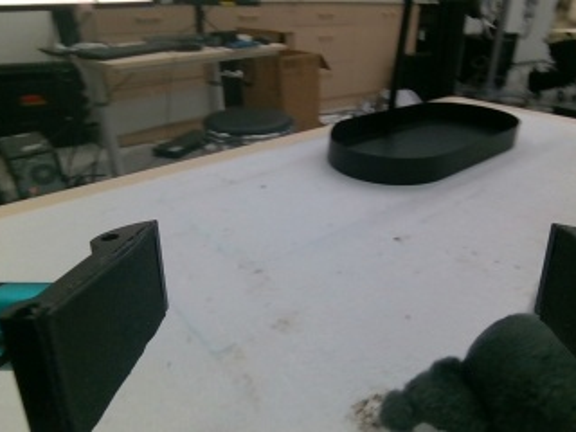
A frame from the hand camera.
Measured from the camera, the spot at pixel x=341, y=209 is 35.9 centimeters away.
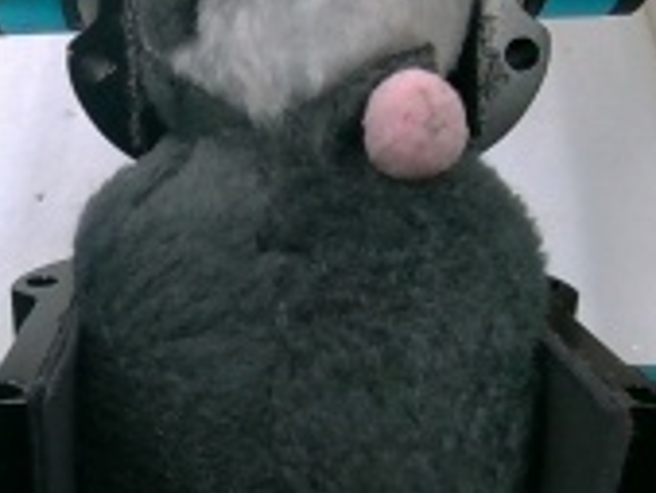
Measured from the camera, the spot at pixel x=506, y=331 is 7.5 centimeters away.
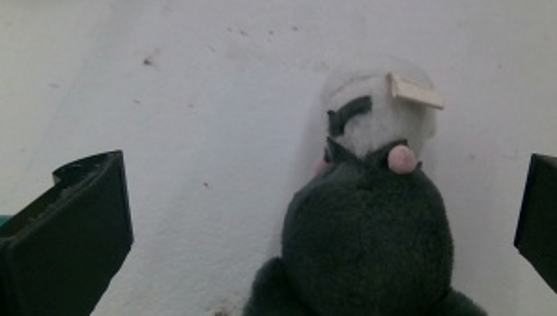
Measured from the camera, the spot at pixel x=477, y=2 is 22.6 centimeters away.
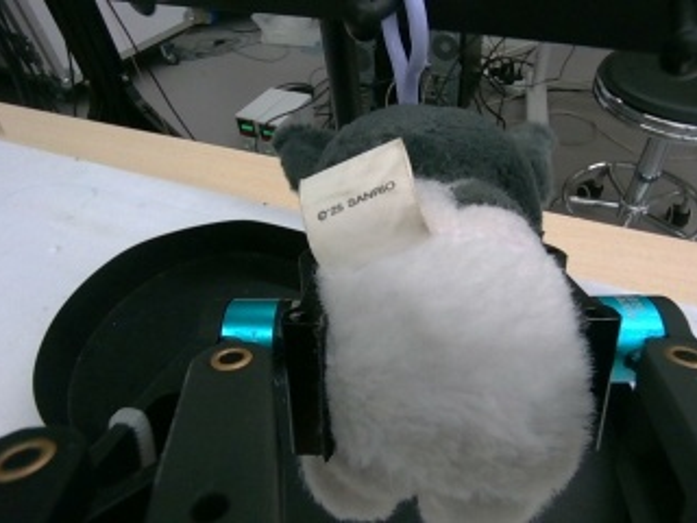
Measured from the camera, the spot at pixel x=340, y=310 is 7.9 centimeters away.
